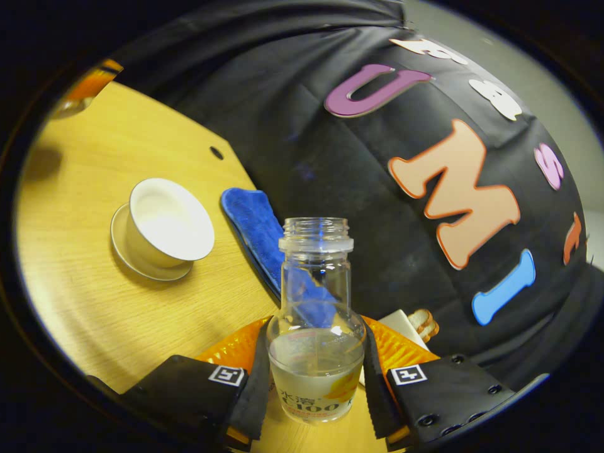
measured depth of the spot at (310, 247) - 10.4 cm
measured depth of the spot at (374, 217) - 56.5 cm
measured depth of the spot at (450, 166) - 46.8 cm
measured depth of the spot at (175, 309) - 16.0 cm
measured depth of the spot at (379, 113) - 47.5 cm
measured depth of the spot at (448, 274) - 48.7 cm
